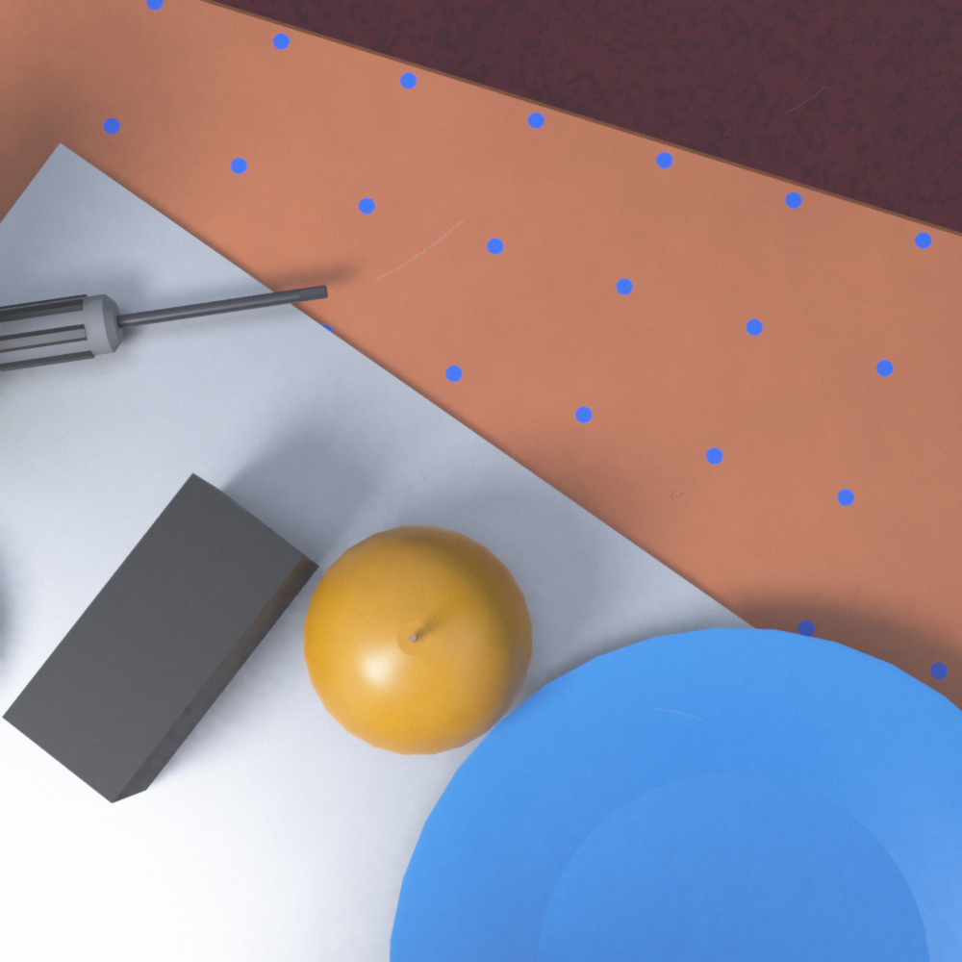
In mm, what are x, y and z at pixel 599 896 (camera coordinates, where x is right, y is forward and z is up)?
(42, 635, -146)

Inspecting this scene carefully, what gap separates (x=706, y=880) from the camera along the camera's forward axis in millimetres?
635

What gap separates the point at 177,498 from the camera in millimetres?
594

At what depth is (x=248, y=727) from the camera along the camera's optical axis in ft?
2.118

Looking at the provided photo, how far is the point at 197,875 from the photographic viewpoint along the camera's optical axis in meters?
0.641

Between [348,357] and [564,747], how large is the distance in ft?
0.527

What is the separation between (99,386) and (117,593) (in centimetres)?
9.9

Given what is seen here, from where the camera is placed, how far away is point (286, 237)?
66.5 cm

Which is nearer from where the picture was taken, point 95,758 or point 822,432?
point 95,758

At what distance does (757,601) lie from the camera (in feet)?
2.137

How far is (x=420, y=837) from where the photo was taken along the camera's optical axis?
0.619 metres

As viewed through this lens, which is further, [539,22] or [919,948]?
[539,22]

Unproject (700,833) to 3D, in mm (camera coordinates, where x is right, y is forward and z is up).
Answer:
(78, 637, -124)

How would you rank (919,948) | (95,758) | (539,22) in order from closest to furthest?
(95,758), (919,948), (539,22)

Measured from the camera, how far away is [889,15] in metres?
1.365

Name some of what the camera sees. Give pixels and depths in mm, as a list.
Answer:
- screwdriver [103,324]: 638 mm

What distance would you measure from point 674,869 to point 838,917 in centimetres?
6.0

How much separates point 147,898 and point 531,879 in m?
0.136
